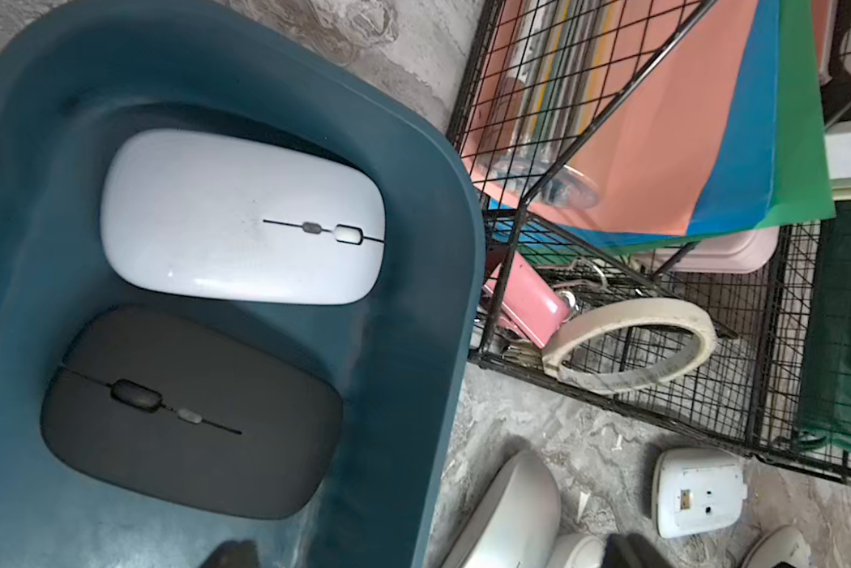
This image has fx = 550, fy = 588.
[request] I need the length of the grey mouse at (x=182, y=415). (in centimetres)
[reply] 10.6 cm
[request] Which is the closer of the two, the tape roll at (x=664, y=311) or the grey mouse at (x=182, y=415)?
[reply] The grey mouse
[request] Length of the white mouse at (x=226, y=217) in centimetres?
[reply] 10.6 cm
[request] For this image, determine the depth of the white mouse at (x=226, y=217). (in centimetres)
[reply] 19.9 cm
